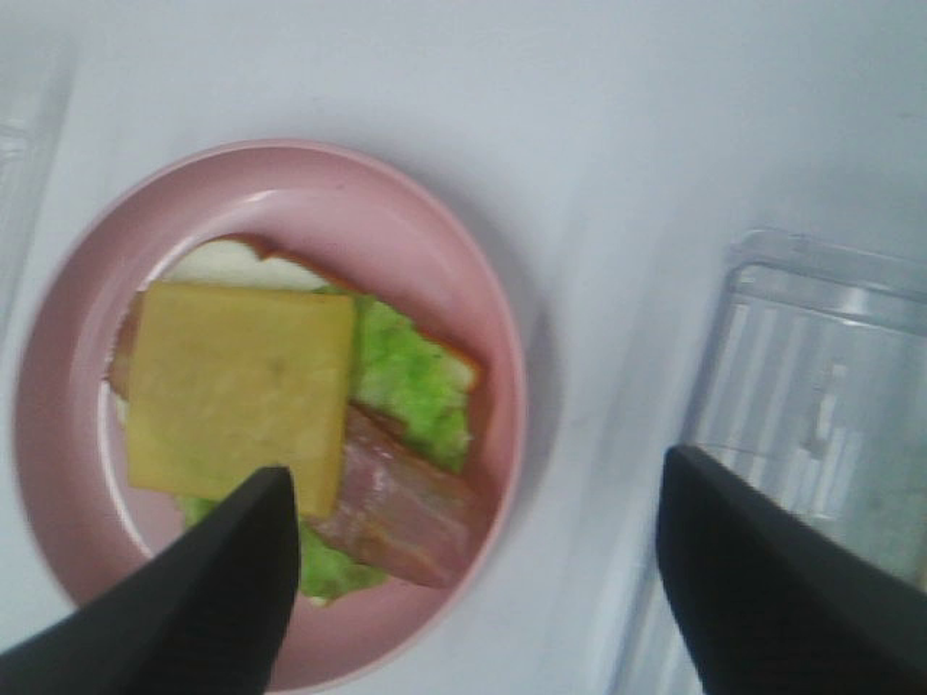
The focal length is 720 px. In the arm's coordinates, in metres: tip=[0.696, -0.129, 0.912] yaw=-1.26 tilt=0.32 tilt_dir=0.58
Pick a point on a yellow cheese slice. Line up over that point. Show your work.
Yellow cheese slice: at (239, 375)
Where the gripper would land: (490, 377)
Offset right in the image ≈ -0.093 m
Offset up in the image ≈ 0.002 m
Image right, in the arm's axes = (cos(yaw), sin(yaw)) = (cos(-1.26), sin(-1.26)) = (0.306, -0.952)
Image up, in the arm's axes = (-sin(yaw), cos(yaw)) = (0.952, 0.306)
Move = offset right * image right + offset up * image up = -0.093 * (0.306, -0.952) + 0.002 * (0.952, 0.306) = (-0.027, 0.089) m
Goal = tip + move = (0.696, -0.129) + (-0.027, 0.089) = (0.669, -0.040) m
Distance to move = sqrt((-0.027)^2 + 0.089^2) = 0.093 m
Lined up before moving (within 0.02 m)? 0.093 >= 0.02, so no
